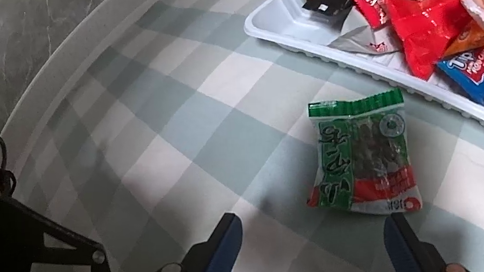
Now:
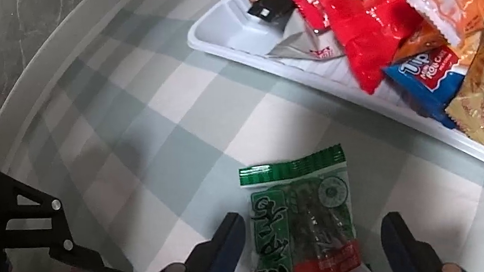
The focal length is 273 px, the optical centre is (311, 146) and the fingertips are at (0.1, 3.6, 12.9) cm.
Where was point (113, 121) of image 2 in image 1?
[157, 106]
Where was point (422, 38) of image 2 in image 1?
[470, 37]
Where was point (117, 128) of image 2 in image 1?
[163, 112]
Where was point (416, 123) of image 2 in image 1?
[466, 107]
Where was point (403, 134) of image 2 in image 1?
[453, 121]
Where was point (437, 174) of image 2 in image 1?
[481, 155]
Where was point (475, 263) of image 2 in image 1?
out of view
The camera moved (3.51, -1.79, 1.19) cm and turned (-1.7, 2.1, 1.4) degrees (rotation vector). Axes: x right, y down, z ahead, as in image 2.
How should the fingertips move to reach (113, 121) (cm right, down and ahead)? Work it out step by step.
Same point in image 1: (157, 106)
Lens distortion: too large to triangulate
Depth by eye ~ 21.6 cm
Right of the camera ~ -19.6 cm
Down from the camera ~ -2.5 cm
From the fingertips = (right, down, depth) - fingertips = (-19.6, -2.5, 21.6) - (0.1, 3.6, 12.9) = (-19.7, -6.1, 8.7) cm
Is that point where the fingertips would close? no
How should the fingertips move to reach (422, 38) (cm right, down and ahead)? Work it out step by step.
Same point in image 1: (470, 37)
Lens distortion: too large to triangulate
Depth by eye ~ 14.2 cm
Right of the camera ~ 6.5 cm
Down from the camera ~ -6.4 cm
From the fingertips = (right, down, depth) - fingertips = (6.5, -6.4, 14.2) - (0.1, 3.6, 12.9) = (6.4, -10.0, 1.3) cm
Is that point where the fingertips would close? no
